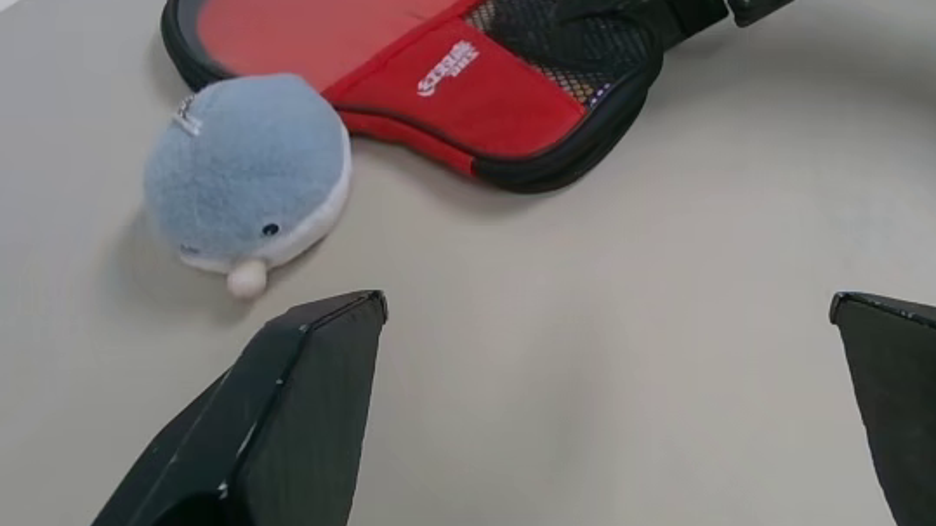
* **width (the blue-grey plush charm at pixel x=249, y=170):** 77 millimeters
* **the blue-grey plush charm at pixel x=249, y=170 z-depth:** 246 millimeters
